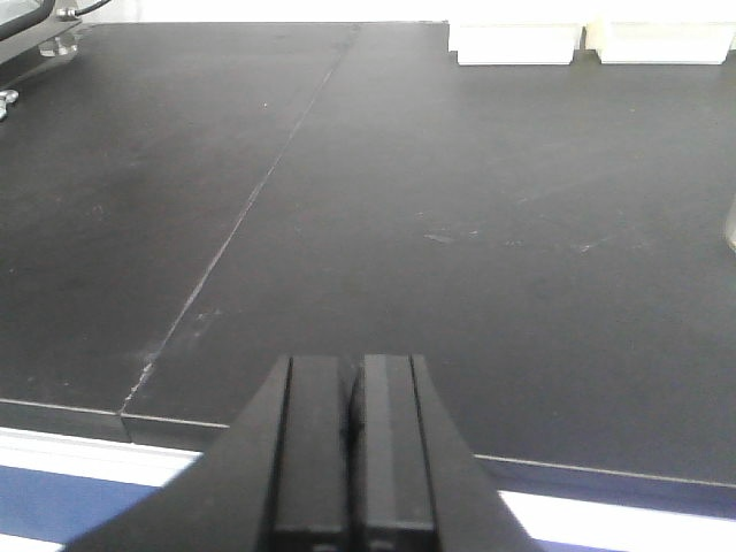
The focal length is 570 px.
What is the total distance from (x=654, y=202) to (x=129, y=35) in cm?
88.2

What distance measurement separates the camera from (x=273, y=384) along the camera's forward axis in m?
0.101

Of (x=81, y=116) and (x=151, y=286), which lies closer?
(x=151, y=286)

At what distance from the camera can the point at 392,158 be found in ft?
1.580

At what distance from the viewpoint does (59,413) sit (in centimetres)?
31.2

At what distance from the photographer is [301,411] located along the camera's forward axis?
95 mm

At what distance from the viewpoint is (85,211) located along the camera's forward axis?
0.449m

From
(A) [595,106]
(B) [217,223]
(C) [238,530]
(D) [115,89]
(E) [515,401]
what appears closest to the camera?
(C) [238,530]

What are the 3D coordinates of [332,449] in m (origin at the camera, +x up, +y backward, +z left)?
(-0.030, -0.085, 0.003)

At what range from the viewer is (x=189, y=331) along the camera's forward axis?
32.4 centimetres

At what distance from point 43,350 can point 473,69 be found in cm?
53.9

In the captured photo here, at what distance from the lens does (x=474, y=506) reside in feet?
0.231

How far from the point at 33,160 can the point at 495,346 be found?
471mm

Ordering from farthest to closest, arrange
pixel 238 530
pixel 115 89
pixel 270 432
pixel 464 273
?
pixel 115 89
pixel 464 273
pixel 270 432
pixel 238 530

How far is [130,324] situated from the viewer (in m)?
0.330

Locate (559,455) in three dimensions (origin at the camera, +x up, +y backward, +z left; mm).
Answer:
(-93, -258, -92)

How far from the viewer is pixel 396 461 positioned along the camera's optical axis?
81 mm

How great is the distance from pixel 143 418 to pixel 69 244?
184 millimetres

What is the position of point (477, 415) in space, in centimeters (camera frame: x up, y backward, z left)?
(-8.0, -27.6, -6.0)

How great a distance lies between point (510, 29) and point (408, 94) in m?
0.162

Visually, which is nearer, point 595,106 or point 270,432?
point 270,432

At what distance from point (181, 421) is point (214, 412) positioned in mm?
17

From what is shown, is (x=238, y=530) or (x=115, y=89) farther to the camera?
(x=115, y=89)
